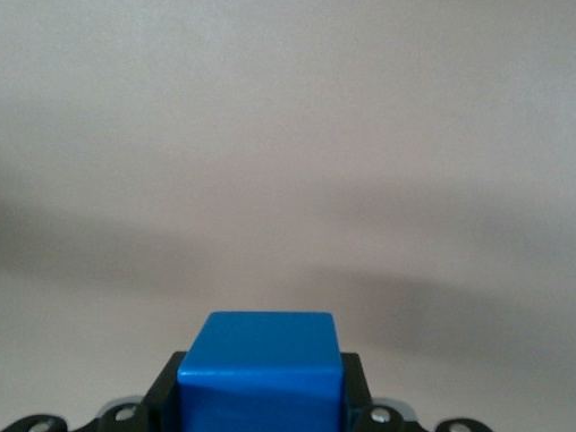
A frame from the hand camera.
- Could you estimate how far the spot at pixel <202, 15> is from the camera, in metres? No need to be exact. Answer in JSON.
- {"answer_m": 0.30}
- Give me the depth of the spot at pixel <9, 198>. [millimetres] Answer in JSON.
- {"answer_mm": 345}
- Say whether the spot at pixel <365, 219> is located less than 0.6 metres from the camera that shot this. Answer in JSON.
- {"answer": true}
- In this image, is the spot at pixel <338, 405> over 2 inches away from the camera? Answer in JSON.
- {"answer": true}
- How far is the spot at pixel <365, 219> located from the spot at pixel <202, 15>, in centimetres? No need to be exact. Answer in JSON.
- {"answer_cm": 18}
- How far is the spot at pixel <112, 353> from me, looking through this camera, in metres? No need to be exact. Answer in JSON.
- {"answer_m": 0.37}
